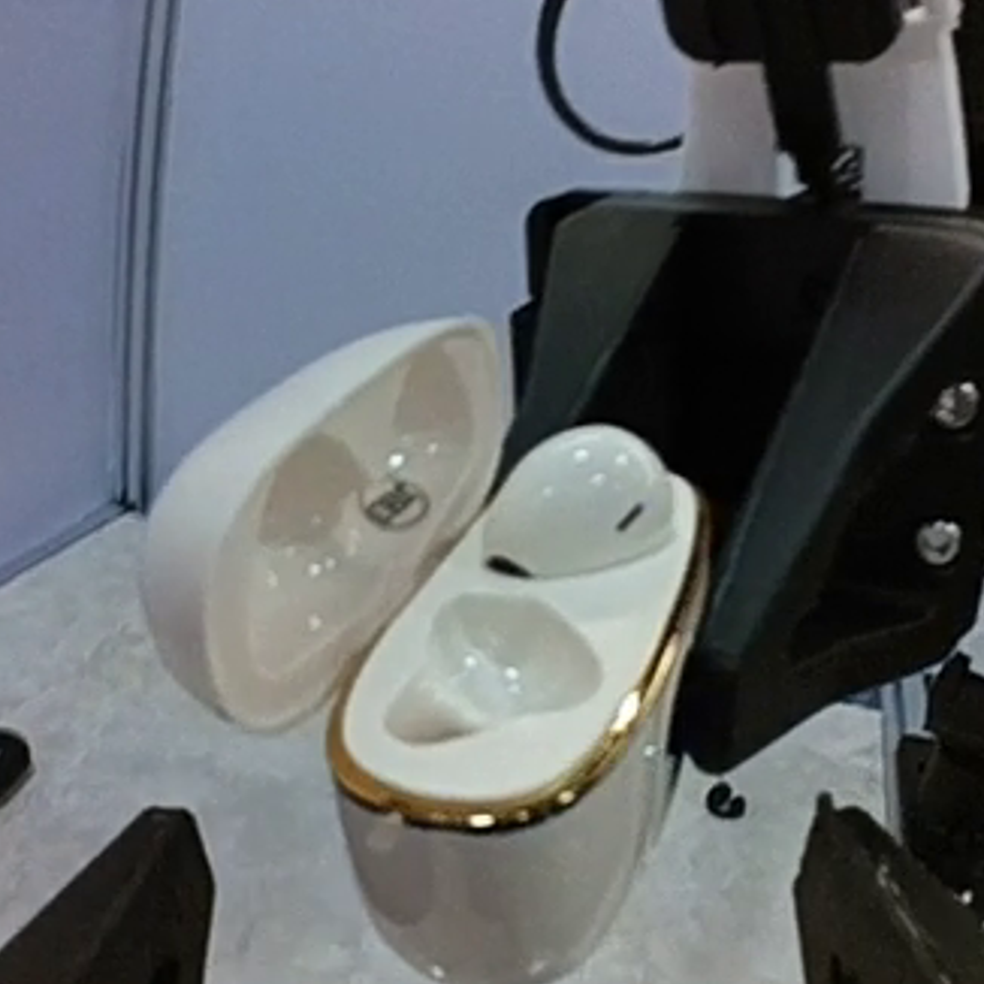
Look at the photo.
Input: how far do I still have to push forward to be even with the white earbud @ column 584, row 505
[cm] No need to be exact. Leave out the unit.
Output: 1
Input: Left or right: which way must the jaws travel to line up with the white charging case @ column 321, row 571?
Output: left
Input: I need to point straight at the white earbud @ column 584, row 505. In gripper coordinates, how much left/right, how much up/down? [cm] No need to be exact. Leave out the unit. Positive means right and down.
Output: (1, -4)
